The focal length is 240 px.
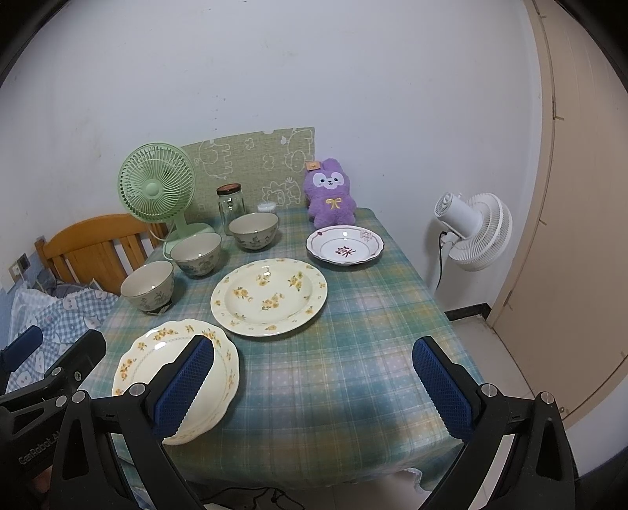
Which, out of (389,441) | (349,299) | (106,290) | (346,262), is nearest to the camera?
(389,441)

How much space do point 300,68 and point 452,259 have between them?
78.8cm

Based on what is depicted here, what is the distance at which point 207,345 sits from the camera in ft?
0.329

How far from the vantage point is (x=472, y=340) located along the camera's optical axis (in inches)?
43.90

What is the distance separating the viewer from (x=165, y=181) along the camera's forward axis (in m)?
0.466

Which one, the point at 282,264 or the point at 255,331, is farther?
the point at 282,264

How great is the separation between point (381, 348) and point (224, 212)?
0.526 m

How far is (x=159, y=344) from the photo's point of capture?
12.98 inches

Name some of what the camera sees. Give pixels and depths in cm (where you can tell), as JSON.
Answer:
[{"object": "door", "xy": [580, 235]}, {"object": "white floor fan", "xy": [475, 232], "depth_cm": 65.2}, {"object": "dark red flower", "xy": [347, 251], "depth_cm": 56.0}, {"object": "scalloped yellow-flower plate", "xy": [156, 365]}, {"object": "round yellow-flower plate", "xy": [269, 295], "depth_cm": 44.3}]

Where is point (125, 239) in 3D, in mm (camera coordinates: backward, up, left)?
(-735, 116, 730)

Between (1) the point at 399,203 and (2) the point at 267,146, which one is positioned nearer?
(2) the point at 267,146

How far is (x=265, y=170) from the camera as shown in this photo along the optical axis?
709 mm

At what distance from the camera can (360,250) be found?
1.823 ft

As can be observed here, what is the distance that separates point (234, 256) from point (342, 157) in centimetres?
45.0

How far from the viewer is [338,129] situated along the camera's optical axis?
651 millimetres

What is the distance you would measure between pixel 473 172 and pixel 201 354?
3.387 feet

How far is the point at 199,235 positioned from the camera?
542 mm

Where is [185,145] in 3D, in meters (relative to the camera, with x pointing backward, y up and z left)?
(-0.621, 0.394, 0.405)
